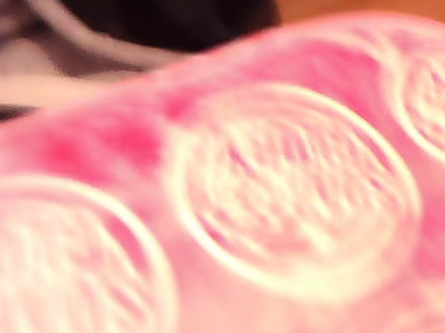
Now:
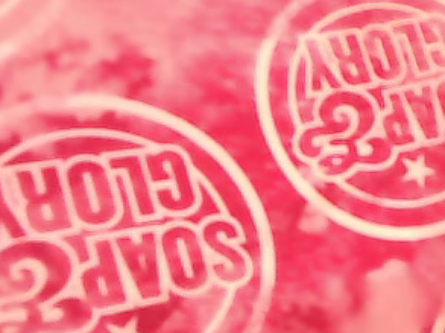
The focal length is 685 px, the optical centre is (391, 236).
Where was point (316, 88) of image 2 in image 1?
out of view
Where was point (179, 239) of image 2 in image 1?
out of view
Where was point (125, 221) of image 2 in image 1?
out of view
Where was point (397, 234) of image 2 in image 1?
out of view
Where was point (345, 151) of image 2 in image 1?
out of view
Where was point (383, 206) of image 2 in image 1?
out of view
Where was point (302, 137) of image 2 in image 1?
out of view
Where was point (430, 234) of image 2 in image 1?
out of view
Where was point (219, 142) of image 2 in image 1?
out of view
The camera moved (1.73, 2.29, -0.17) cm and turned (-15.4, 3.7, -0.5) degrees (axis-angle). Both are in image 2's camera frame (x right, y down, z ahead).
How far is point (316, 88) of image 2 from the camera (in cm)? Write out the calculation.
In image 1: out of view, so can't triangulate
Estimated depth ≈ 16.0 cm
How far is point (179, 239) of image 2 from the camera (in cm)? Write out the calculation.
In image 1: out of view, so can't triangulate
Estimated depth ≈ 14.2 cm
